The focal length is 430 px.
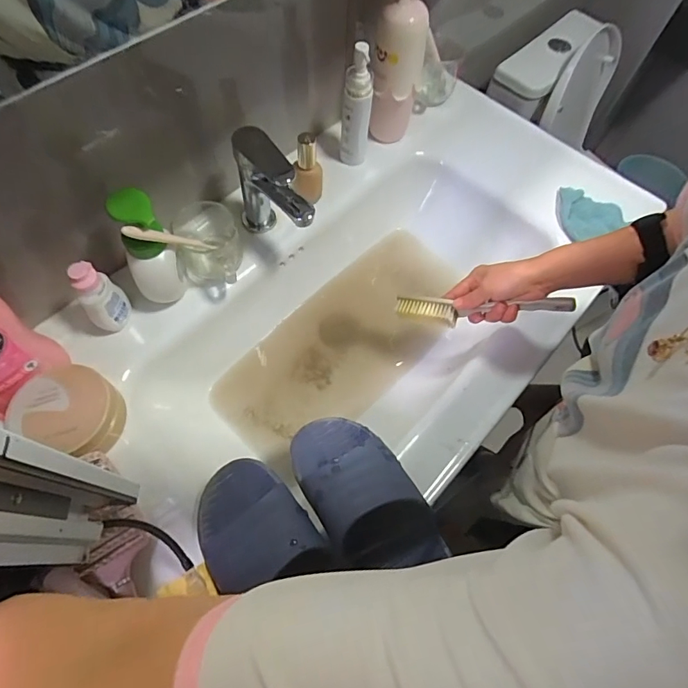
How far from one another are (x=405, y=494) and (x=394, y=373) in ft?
0.901

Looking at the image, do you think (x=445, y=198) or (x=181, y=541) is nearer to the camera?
(x=181, y=541)

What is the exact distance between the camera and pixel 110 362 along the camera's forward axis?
551 millimetres

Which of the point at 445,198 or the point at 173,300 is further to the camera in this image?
the point at 445,198

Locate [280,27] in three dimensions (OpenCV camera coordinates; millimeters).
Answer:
(-103, -510, 700)

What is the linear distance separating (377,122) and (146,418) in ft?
1.873

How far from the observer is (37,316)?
1.919ft

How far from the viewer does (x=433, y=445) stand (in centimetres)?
53.0

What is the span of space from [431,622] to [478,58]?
1139 mm

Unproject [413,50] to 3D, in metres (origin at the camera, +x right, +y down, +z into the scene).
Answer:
(0.098, -0.413, 0.610)

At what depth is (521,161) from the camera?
754 millimetres

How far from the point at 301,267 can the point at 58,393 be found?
37.1 centimetres

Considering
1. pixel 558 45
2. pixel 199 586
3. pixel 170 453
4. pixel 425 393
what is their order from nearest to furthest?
pixel 199 586 → pixel 170 453 → pixel 425 393 → pixel 558 45

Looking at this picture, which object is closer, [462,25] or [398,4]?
[398,4]

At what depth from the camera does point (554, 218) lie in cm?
70.0

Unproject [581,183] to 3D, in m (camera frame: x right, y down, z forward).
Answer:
(0.386, -0.261, 0.707)

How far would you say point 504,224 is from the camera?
72.8 centimetres

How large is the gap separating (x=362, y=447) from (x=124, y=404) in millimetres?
293

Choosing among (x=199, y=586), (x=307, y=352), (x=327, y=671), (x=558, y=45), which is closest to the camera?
(x=327, y=671)

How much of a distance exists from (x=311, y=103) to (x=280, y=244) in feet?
0.763

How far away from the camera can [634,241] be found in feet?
1.428

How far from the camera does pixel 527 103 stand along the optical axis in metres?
0.984

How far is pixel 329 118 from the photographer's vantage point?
72.7 centimetres
